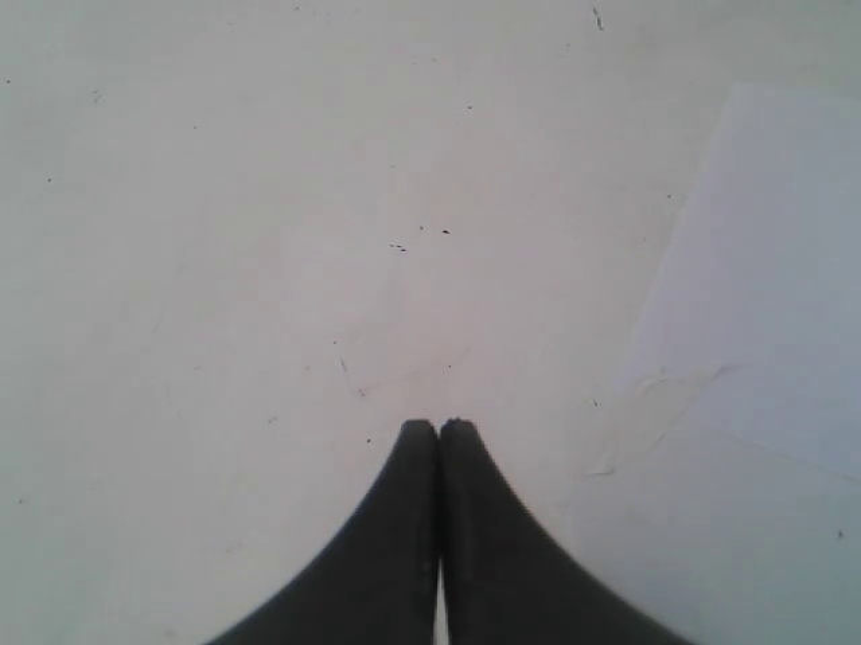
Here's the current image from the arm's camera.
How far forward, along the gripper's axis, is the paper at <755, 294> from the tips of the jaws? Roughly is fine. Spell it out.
Sixteen centimetres.
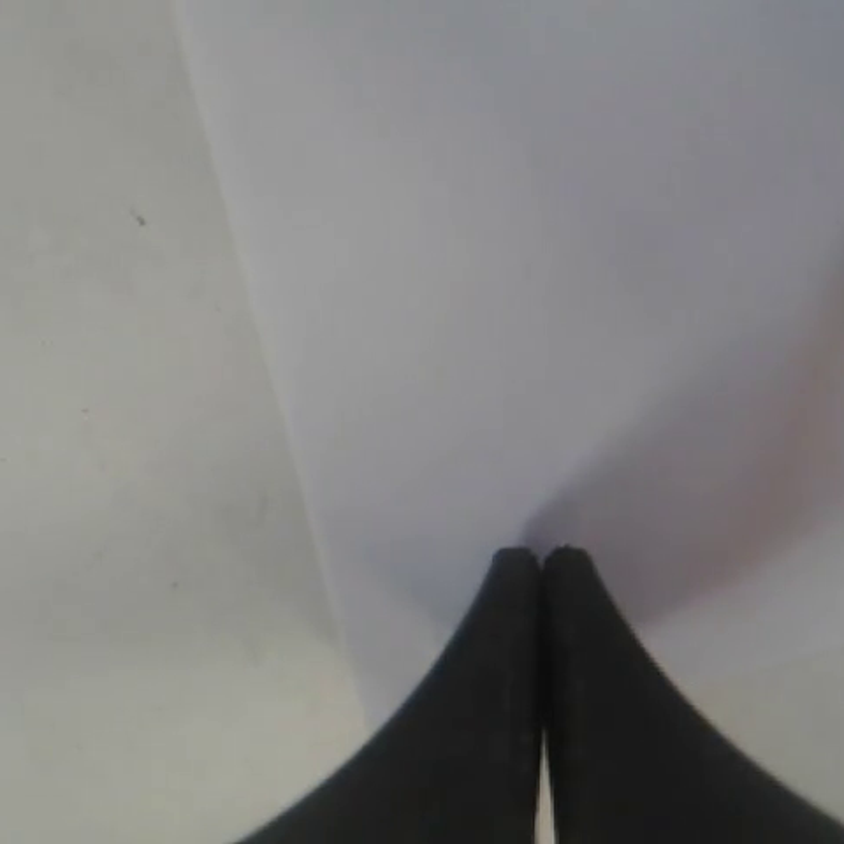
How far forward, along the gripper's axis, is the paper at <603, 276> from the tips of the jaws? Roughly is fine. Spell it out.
Two centimetres.
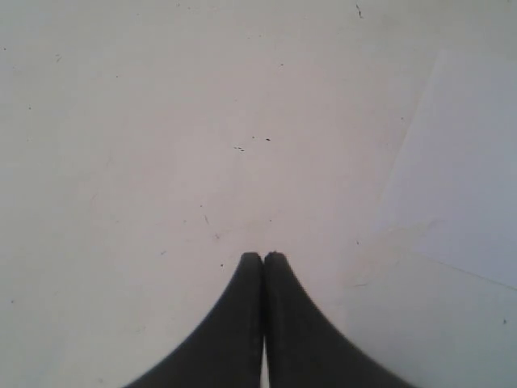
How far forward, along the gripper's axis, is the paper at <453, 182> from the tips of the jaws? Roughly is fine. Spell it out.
Fifteen centimetres.
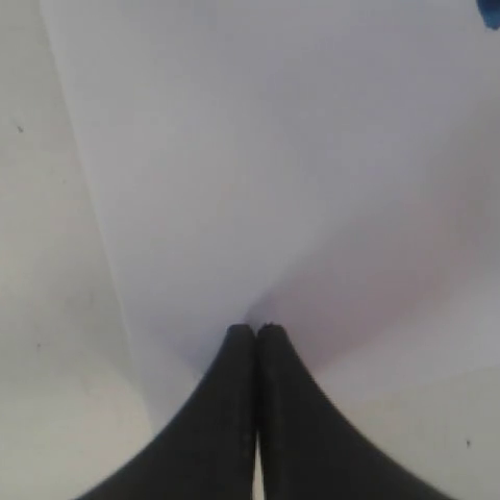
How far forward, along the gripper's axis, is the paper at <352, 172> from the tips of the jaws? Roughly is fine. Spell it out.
Two centimetres.
